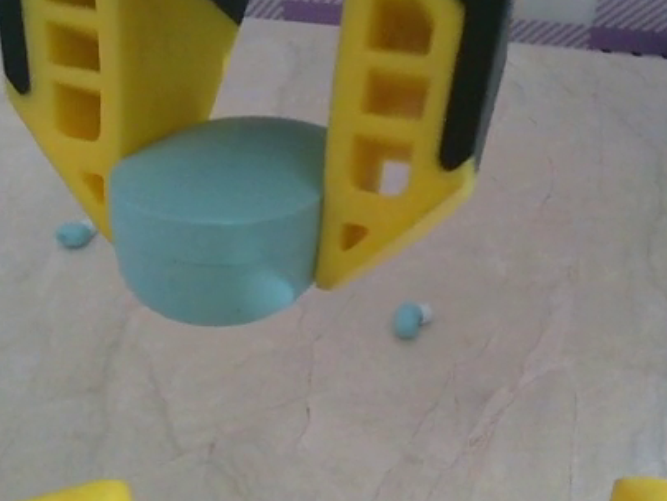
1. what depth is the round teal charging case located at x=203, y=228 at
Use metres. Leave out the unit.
0.107
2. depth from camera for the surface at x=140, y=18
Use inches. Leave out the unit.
4.9
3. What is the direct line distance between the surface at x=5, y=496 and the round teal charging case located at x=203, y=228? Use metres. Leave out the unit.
0.298
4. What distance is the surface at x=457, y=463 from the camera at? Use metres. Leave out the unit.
0.329
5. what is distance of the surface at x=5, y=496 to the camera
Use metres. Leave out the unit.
0.332
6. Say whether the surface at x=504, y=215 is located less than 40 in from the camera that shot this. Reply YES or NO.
YES.
